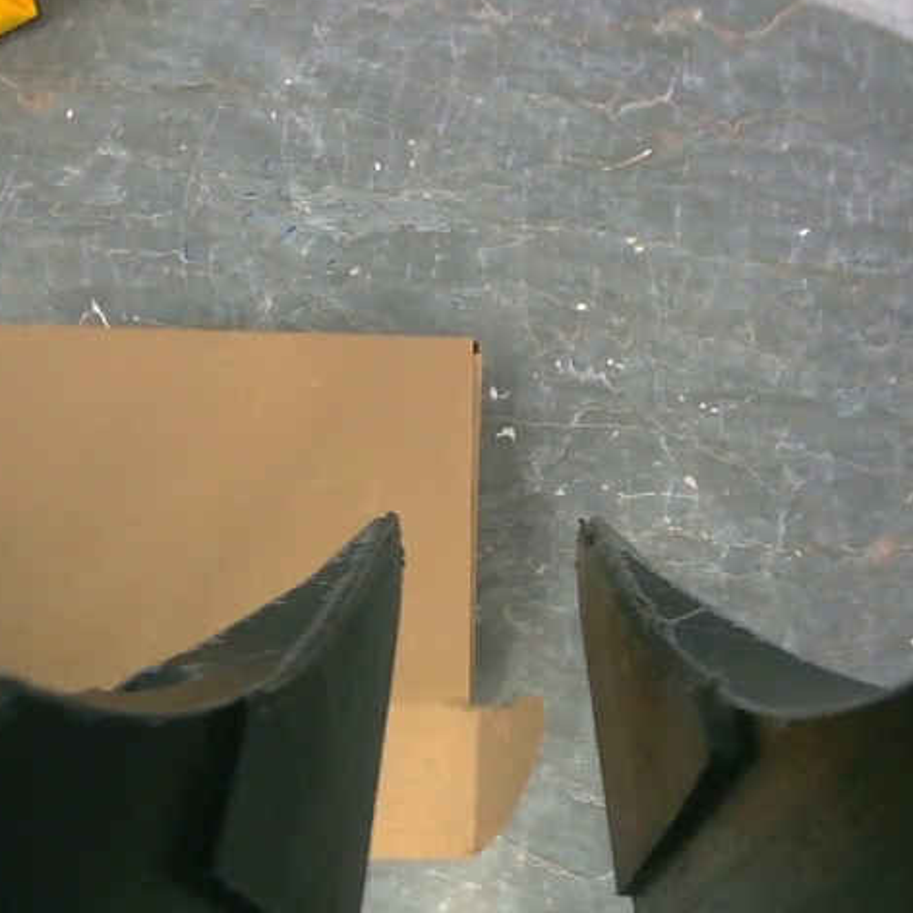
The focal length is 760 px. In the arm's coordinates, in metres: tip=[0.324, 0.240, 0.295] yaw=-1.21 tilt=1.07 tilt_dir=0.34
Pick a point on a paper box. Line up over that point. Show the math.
Paper box: pixel (188, 488)
Where the gripper would land: (473, 568)
Error right in the picture ≈ -0.131 m
Error up in the picture ≈ 0.035 m
Picture right, in the arm's axes = (cos(yaw), sin(yaw)) = (cos(-1.21), sin(-1.21)) = (0.353, -0.936)
Picture up, in the arm's axes = (-sin(yaw), cos(yaw)) = (0.936, 0.353)
Move = error right × picture right + error up × picture up = -0.131 × (0.353, -0.936) + 0.035 × (0.936, 0.353) = (-0.013, 0.135) m
Goal = tip + move = (0.324, 0.240) + (-0.013, 0.135) = (0.311, 0.375) m
Length of the move = √((-0.013)² + 0.135²) = 0.136 m
Lined up to begin with (within 0.02 m)? 0.136 ≥ 0.02, so no
